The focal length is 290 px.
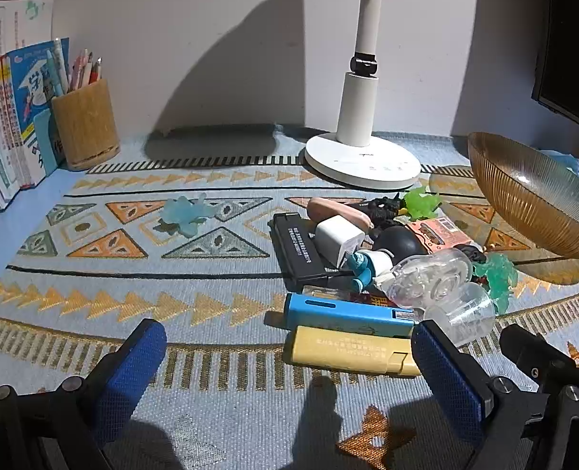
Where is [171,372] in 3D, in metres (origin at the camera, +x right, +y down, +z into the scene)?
(-0.068, 0.079, 0.145)

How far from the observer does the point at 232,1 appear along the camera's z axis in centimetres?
31.3

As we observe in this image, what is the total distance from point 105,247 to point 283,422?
7.99 inches

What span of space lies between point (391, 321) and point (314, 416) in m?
0.068

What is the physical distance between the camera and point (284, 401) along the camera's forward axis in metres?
0.138

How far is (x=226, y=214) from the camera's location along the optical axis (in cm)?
27.1

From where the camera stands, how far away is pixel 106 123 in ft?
1.132

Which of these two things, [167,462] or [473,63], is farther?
[473,63]

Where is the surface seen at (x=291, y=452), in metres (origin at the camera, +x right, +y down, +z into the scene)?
(0.002, 0.107, 0.115)

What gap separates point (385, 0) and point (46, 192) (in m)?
0.559

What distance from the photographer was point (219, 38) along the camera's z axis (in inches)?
13.66

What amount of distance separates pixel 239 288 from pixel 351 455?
0.429 ft

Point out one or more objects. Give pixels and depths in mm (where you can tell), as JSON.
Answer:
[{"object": "amber ribbed glass bowl", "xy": [538, 200]}, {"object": "black bar", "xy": [297, 250], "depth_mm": 217}, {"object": "clear tape dispenser", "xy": [433, 276]}, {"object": "white charger", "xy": [338, 239], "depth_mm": 208}, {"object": "pale blue toy", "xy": [187, 212], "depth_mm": 270}, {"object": "wooden pen cup", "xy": [86, 129], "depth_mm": 318}]

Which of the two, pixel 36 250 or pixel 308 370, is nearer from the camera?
pixel 308 370

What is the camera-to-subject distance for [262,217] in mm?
270

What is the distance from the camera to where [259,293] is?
0.199m

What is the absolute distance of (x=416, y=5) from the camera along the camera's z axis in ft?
1.035

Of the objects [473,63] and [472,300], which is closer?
[472,300]
